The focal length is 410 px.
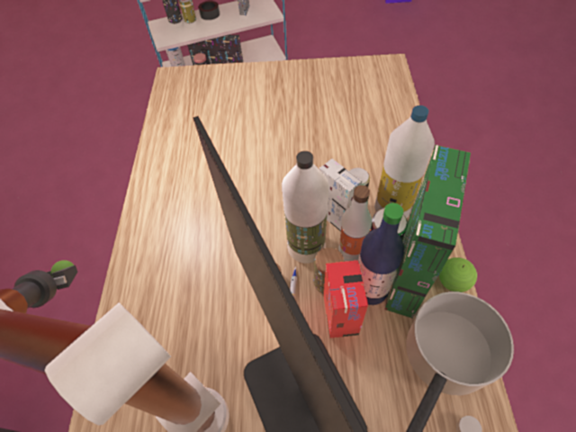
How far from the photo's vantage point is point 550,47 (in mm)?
2351

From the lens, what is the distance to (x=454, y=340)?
82.0 centimetres

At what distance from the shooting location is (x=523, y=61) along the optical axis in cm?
229.1

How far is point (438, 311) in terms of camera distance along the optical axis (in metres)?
0.854

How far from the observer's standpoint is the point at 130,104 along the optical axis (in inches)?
88.22

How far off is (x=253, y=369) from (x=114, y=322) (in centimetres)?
48.6

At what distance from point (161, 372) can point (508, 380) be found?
133.4cm

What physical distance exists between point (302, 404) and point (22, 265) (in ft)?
4.884

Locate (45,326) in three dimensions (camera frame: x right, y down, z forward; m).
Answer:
(-0.257, 0.117, 0.433)

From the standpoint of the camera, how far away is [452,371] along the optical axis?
2.586ft

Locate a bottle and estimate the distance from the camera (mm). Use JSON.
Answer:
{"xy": [355, 224], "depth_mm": 806}

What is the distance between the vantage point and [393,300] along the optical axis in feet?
2.669

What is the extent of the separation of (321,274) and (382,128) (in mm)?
544

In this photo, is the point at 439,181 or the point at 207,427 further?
the point at 207,427

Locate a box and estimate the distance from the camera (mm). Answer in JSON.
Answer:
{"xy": [344, 299], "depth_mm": 714}

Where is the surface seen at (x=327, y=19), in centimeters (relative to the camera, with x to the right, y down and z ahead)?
(25.0, -125.6, 261.3)

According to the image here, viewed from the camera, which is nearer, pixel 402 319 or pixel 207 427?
pixel 207 427

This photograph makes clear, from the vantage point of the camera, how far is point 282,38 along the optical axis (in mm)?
2521

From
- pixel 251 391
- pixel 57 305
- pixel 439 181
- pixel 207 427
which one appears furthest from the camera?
pixel 57 305
